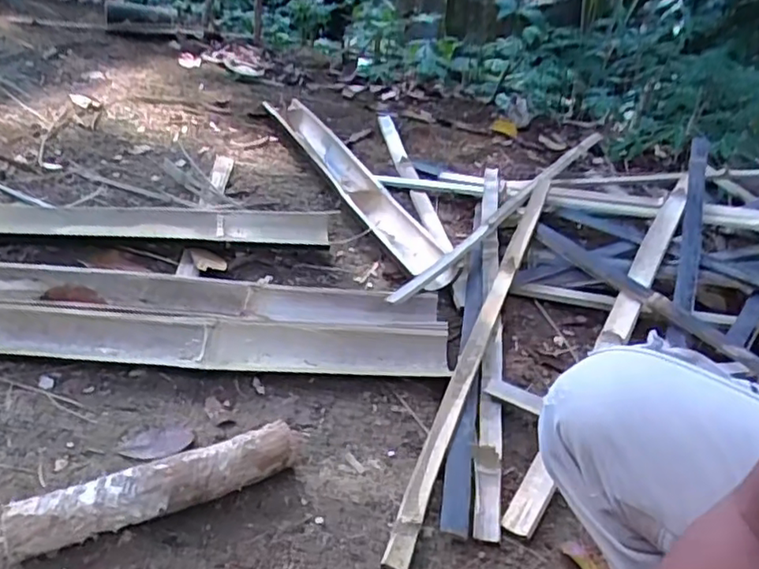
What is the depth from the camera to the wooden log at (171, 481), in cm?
74.3
